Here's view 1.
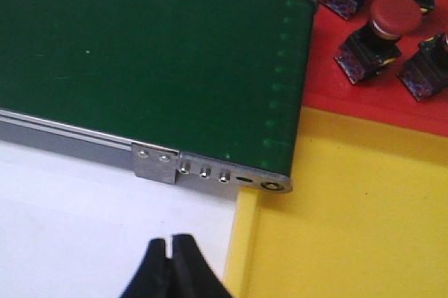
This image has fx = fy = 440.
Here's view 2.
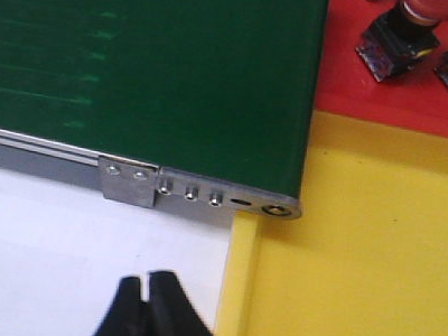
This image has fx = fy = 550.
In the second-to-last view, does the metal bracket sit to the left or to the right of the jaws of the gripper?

left

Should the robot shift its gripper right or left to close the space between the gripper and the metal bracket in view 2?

left

